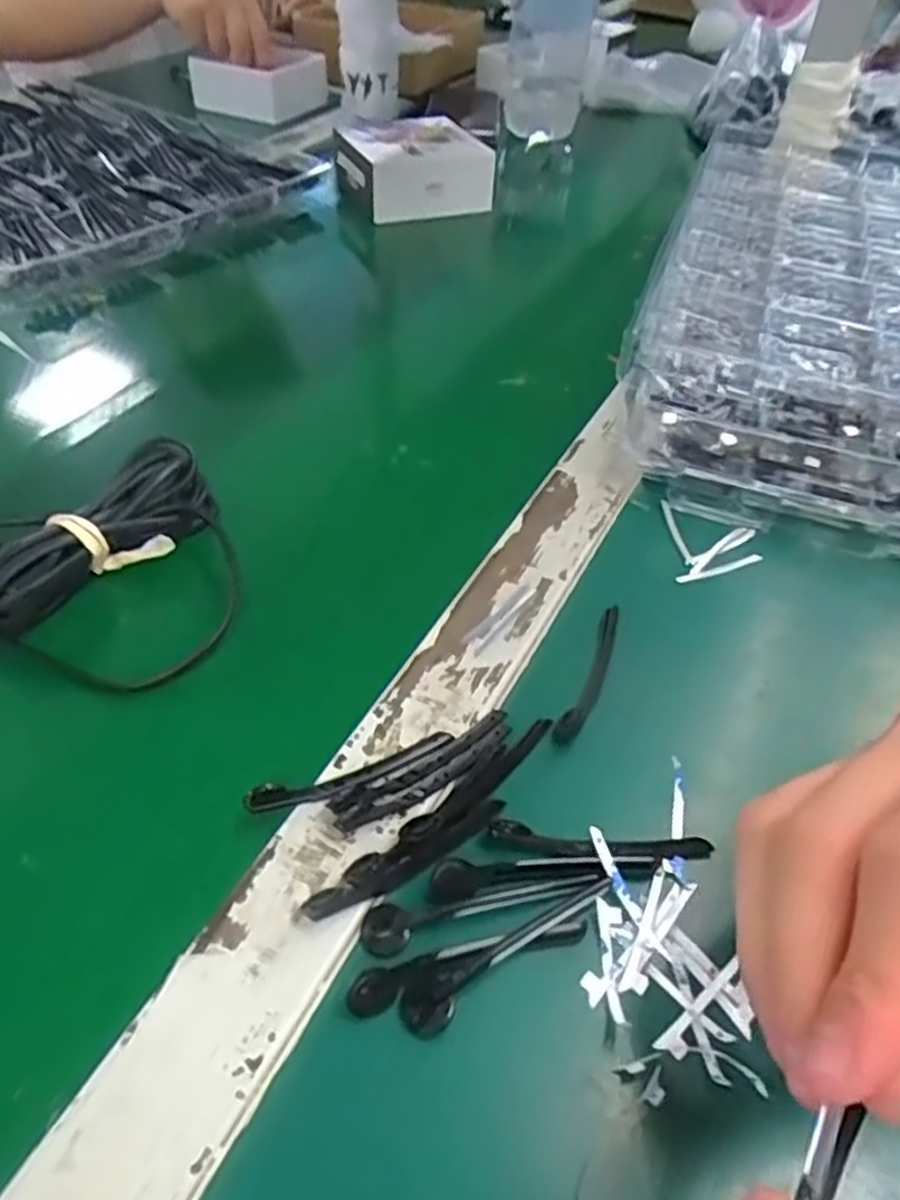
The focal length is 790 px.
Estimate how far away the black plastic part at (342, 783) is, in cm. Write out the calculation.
Edges: (244, 801), (452, 738)
Real size ~ 7.5 cm
Size in pixels = sqrt((452 - 244)**2 + (801 - 738)**2) = 217 px
Depth = focal length * real size / size in pixels = 790 * 7.5 / 217 = 27.3 cm
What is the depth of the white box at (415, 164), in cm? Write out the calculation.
Edges: (337, 178), (496, 161)
Real size ~ 13.5 cm
Size in pixels = sqrt((496 - 337)**2 + (178 - 161)**2) = 160 px
Depth = focal length * real size / size in pixels = 790 * 13.5 / 160 = 66.7 cm
